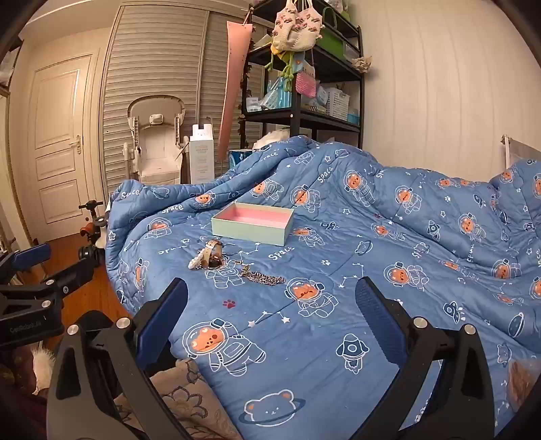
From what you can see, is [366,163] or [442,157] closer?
[366,163]

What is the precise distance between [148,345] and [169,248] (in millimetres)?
429

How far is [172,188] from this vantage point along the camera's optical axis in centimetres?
62.8

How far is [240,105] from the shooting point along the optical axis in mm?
1249

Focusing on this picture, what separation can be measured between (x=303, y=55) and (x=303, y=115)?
0.331 meters

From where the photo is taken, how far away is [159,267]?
376mm

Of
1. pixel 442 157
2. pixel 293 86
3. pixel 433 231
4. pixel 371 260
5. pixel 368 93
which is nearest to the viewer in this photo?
pixel 371 260

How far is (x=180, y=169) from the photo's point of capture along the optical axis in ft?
4.736

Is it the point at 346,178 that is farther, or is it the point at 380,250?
the point at 346,178

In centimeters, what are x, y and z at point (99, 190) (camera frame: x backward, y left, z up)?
(-128.8, 141.7, 23.3)

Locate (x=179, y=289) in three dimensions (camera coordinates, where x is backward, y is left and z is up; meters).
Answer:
(-0.098, 0.048, -0.037)

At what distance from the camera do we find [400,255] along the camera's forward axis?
43.6cm

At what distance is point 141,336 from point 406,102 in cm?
167.7

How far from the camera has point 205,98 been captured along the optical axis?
5.300 feet

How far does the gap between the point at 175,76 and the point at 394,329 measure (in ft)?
6.560

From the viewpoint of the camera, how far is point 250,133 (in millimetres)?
2060

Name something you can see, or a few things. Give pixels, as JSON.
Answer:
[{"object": "quilt", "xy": [389, 236]}]

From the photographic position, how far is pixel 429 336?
5.1cm
